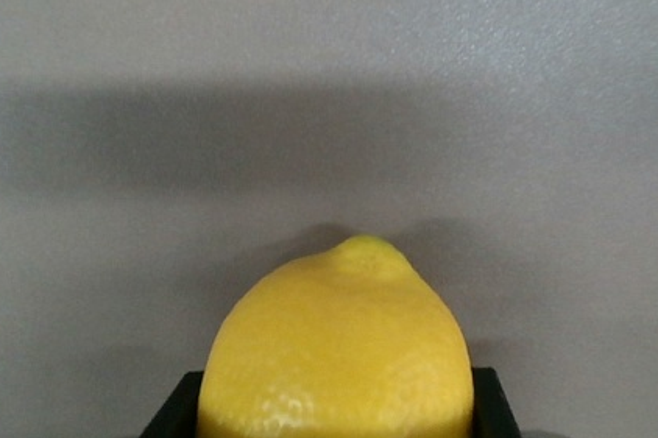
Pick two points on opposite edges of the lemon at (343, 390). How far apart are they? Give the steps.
Physical span ≈ 5.8 cm
Endpoints: (201, 390), (471, 390)
Apparent span = 471 - 201 = 270 px
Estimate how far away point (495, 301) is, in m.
0.165
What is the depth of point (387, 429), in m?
0.116
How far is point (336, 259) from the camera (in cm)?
14.0
